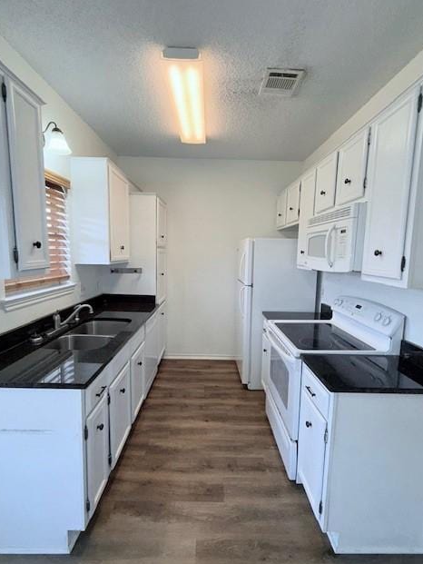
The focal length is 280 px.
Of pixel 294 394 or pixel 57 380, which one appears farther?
pixel 294 394

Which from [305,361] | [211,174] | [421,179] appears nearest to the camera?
[421,179]

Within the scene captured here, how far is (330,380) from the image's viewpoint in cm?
140

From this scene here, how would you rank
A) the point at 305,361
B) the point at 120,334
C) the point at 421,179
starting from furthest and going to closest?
the point at 120,334, the point at 305,361, the point at 421,179

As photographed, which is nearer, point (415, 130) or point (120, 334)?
point (415, 130)

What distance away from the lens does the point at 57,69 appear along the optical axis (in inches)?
75.6

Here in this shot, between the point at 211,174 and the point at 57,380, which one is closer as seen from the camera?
the point at 57,380

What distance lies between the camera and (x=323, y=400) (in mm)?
1437

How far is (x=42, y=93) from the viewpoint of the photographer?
2010mm

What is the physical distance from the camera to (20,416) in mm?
1304

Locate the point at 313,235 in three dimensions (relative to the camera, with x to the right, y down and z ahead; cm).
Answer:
(86, -39, 236)

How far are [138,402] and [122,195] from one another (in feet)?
6.50

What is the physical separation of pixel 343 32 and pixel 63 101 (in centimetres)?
208

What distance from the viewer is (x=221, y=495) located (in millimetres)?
1770

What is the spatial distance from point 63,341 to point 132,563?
4.47 ft

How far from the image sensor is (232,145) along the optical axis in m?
3.21

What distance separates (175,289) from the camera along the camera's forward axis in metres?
3.89

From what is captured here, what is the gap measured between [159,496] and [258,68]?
9.28ft

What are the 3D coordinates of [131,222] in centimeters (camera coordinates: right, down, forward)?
(-90, -66, 314)

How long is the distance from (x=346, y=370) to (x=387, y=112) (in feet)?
4.52

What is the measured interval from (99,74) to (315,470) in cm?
285

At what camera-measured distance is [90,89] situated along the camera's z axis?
2.14 meters

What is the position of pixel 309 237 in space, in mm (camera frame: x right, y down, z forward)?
(864, -391, 2459)
